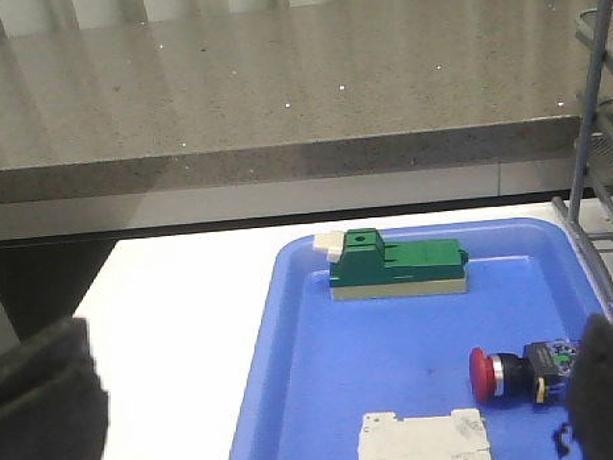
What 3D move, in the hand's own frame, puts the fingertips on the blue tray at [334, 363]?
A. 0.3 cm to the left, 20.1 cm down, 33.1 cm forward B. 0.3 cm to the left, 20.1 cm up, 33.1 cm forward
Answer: A
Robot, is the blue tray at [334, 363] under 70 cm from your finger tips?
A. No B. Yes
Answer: B
